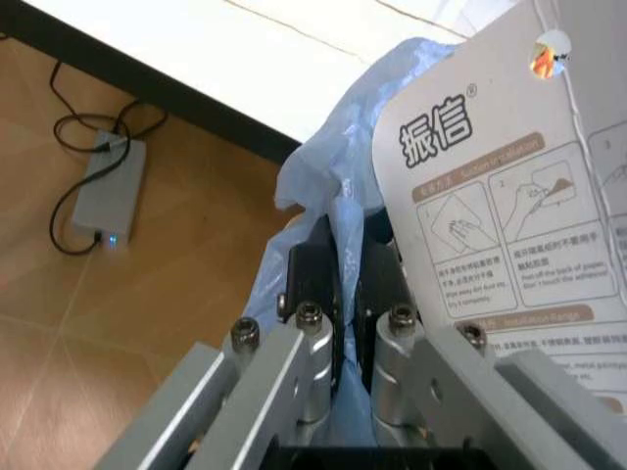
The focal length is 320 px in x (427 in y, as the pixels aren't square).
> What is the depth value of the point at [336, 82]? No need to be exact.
The distance between the lens and the point at [336, 82] is 27 cm.
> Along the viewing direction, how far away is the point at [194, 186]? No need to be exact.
In this image, the depth of the point at [194, 186] is roughly 106 cm.
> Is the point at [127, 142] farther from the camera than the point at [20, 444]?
Yep
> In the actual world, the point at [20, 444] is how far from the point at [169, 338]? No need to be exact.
The distance from the point at [20, 444] to the point at [169, 338] is 33 cm.
